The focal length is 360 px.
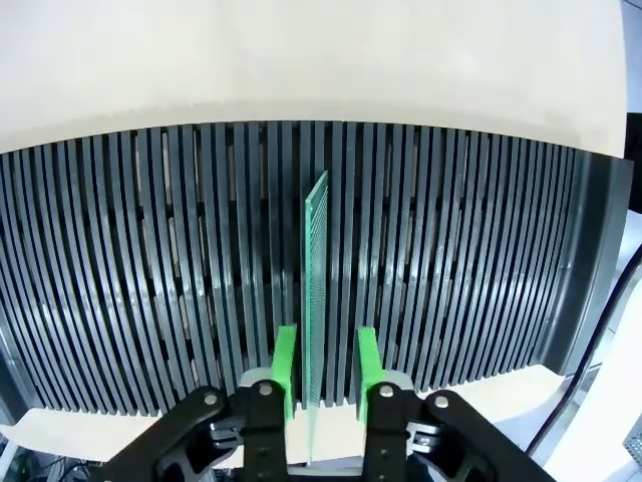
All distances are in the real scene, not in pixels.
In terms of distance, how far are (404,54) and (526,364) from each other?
250 millimetres

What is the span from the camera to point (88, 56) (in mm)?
148

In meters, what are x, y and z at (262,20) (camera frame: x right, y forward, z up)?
(-0.031, 0.162, 0.122)

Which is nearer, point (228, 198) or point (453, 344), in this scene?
point (228, 198)

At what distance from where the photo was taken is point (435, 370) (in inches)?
9.31

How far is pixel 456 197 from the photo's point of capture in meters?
0.19

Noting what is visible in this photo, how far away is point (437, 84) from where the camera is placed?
190 millimetres

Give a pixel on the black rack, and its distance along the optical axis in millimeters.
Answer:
[151, 252], 172 millimeters

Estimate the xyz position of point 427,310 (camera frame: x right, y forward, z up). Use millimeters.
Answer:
(67, 216, -38)

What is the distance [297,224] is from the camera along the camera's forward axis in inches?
7.27

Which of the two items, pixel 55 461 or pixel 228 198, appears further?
pixel 55 461

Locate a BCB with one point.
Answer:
[317, 262]

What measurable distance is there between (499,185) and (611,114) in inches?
6.49

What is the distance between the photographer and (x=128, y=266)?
0.563 ft

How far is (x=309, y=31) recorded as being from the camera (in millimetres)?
169

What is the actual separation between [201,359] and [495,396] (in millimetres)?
265

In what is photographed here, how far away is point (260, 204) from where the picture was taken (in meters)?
0.17

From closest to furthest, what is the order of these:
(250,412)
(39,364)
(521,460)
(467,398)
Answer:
(521,460) → (250,412) → (39,364) → (467,398)

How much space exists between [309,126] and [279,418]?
130mm
